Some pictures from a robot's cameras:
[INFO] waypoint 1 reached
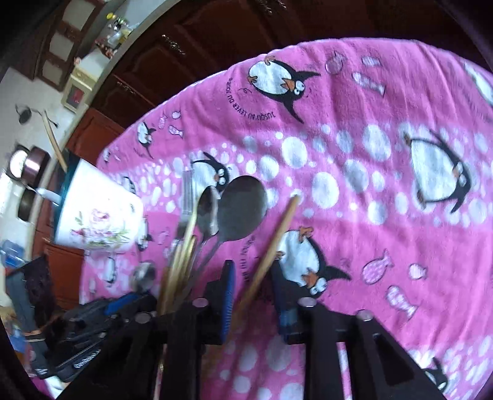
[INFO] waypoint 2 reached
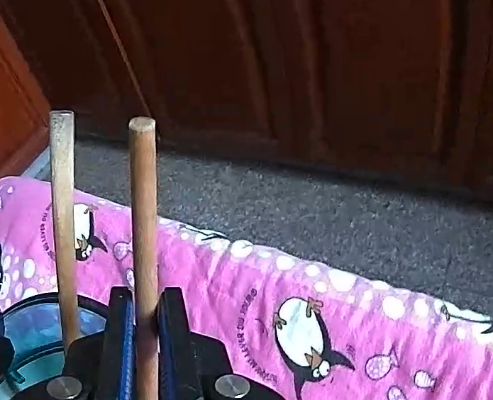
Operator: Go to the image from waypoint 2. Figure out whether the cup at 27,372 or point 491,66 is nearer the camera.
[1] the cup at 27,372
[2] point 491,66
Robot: [1]
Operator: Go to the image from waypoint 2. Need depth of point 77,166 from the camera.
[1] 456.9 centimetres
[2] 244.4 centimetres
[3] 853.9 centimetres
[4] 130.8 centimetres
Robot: [4]
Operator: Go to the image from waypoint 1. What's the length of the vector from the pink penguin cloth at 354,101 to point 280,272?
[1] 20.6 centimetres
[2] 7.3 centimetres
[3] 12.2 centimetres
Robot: [3]
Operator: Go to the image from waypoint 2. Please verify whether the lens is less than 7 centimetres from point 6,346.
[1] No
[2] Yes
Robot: [1]
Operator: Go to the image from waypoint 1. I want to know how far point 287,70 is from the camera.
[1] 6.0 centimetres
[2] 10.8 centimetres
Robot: [2]
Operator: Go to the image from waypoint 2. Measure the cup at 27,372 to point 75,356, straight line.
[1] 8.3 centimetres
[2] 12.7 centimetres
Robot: [2]
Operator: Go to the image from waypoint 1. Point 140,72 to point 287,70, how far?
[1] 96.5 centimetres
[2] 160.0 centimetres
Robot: [1]
